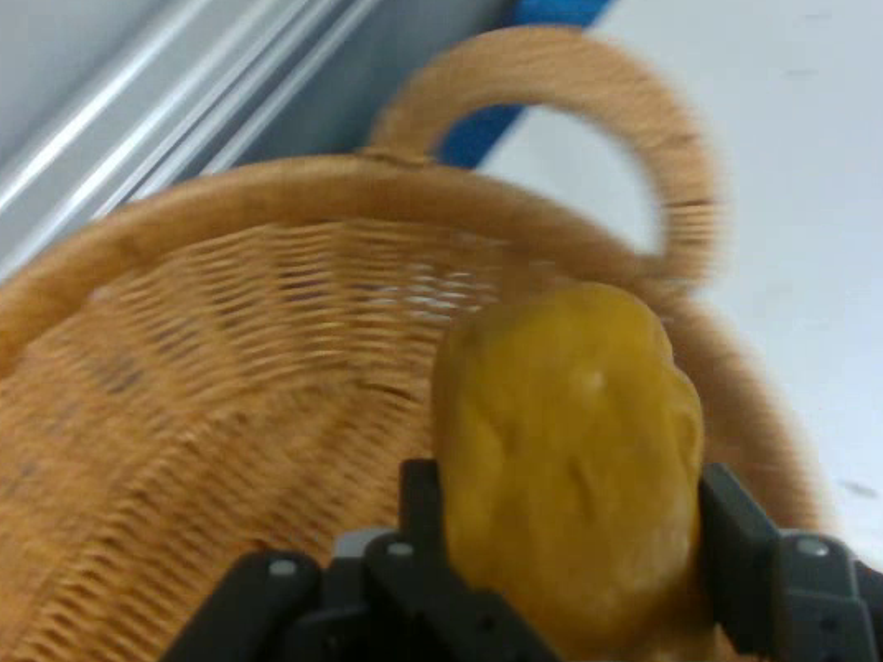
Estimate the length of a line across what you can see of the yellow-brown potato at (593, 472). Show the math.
Physical size ≈ 4.1 cm
Endpoints: (440, 480), (700, 468)
Apparent size = √((700 − 440)² + (480 − 468)²) = 260 px
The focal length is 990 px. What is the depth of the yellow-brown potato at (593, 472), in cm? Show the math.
Depth = focal length × physical size ÷ apparent size = 990 × 4.1 ÷ 260 = 15.6 cm
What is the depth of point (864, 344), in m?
0.36
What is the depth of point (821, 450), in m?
0.35
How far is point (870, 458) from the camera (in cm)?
34.7
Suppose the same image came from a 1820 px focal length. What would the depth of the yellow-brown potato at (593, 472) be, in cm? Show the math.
Depth = focal length × physical size ÷ apparent size = 1820 × 4.1 ÷ 260 = 28.7 cm
